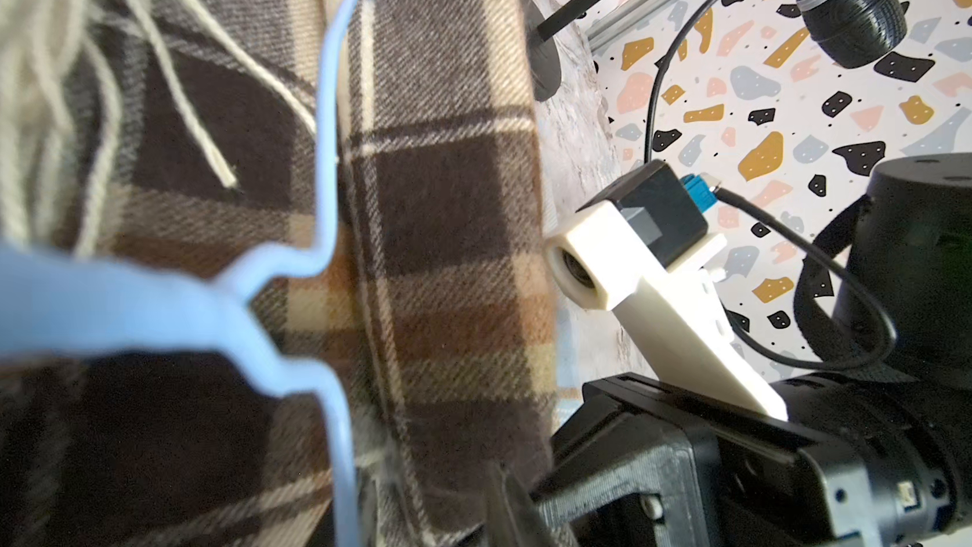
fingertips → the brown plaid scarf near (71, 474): 3.0 inches
